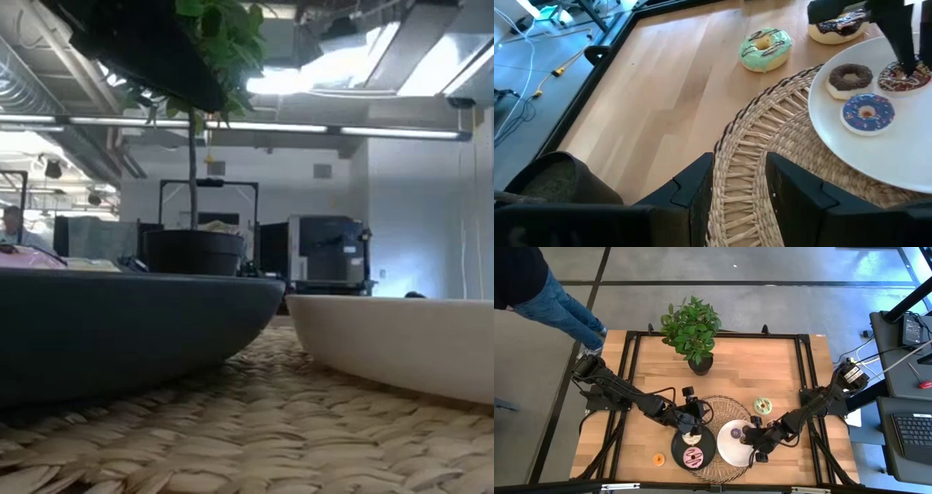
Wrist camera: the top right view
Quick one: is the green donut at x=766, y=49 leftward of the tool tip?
no
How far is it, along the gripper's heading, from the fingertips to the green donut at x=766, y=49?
Approx. 28.4 centimetres.
